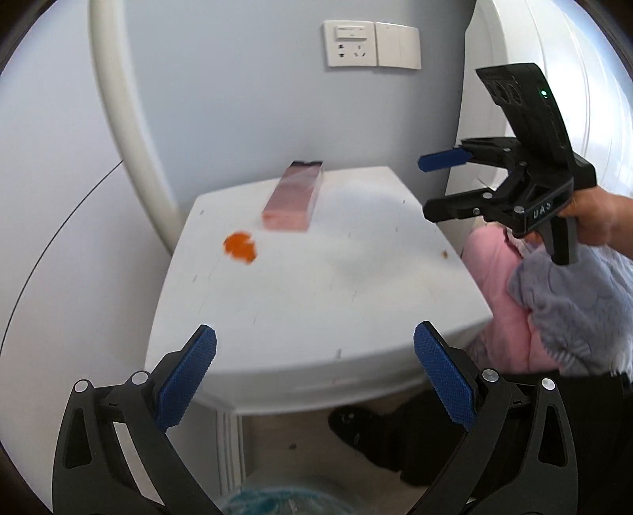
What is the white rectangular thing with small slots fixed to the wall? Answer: It is an electrical socket, with a plate beside it.
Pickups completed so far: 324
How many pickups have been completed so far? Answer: 324 pickups
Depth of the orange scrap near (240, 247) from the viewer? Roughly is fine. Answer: 30 cm
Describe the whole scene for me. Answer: A white tabletop stands against a pale grey-blue wall with a socket and switch panel above it, and a pink block-like item and a small orange piece lie on top. On the right, a hand holds a black gripper with a phone-like device mounted on it, near some pink and grey fabric. The dark jaws of another gripper, with blue pads, reach in from the bottom of the view.
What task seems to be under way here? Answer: Someone appears to be using hand-held grippers to handle or clear the items on a small white surface.
